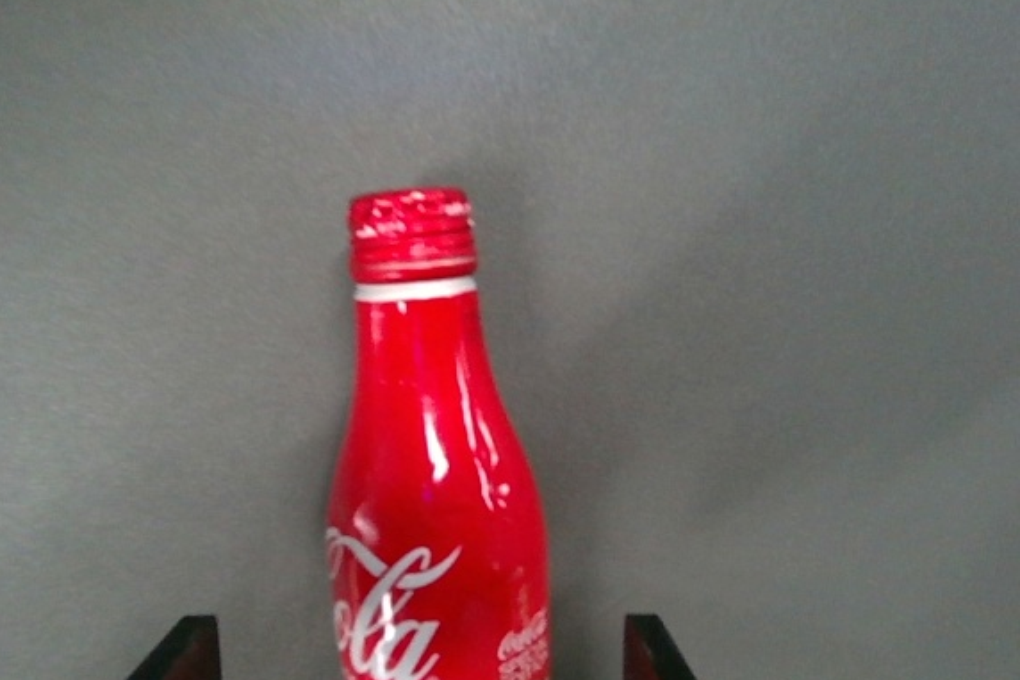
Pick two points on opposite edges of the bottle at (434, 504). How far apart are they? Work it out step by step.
Physical size ≈ 4.7 cm
Edge pixels: (329, 509), (537, 501)
Size in the image = √((537 - 329)² + (509 - 501)²) = 208 px
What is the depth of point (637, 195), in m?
0.179
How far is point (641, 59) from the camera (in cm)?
17.3
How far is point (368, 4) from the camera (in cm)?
16.4
